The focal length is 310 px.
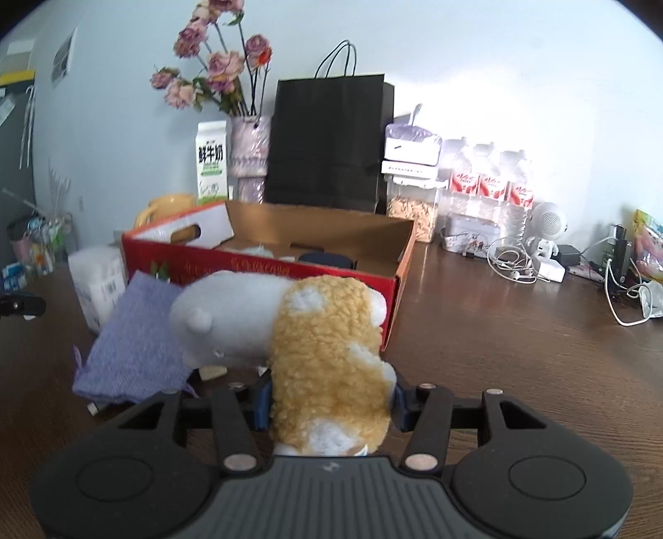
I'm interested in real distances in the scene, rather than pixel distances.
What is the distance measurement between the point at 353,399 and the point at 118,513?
0.277 feet

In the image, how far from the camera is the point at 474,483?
46 millimetres

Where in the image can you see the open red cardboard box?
(265, 265)

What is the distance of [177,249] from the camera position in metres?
0.281

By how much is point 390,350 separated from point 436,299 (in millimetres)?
130

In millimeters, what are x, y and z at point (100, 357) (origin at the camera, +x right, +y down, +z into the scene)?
(-175, 44, 182)

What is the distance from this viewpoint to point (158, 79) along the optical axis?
0.548 m

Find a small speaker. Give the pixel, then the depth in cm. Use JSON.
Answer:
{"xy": [547, 224], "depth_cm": 50.3}

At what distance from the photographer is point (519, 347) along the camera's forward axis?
0.909ft

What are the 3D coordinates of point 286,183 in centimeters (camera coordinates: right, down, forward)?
(-10.1, -25.7, 64.3)

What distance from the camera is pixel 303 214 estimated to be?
0.465m

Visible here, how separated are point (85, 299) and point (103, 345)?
0.241 feet

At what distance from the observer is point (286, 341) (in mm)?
123

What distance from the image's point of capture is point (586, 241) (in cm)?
52.1

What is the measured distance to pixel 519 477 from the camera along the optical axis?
0.045m

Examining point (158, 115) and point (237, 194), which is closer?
point (237, 194)

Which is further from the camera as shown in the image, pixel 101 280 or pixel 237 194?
pixel 237 194

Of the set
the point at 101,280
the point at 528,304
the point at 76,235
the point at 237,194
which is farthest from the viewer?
the point at 76,235

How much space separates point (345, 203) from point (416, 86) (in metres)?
0.319
